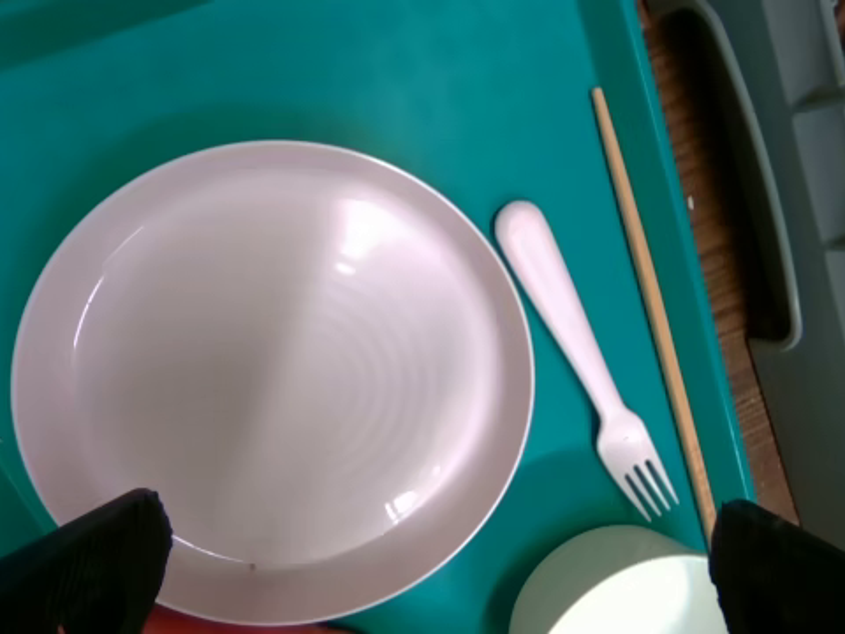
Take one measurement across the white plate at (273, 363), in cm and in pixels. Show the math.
Real size ≈ 18.6 cm
Edge pixels: (79, 225), (473, 533)
Size in pixels = sqrt((473 - 79)^2 + (533 - 225)^2) = 500 px
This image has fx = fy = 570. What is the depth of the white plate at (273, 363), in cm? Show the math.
Distance from the camera = focal length * real size / size in pixels = 570 * 18.6 / 500 = 21.2 cm
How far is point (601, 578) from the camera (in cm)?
22.9
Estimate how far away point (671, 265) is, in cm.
24.5
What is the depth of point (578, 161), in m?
0.24
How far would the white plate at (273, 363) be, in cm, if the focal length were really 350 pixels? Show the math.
Distance from the camera = focal length * real size / size in pixels = 350 * 18.6 / 500 = 13.0 cm
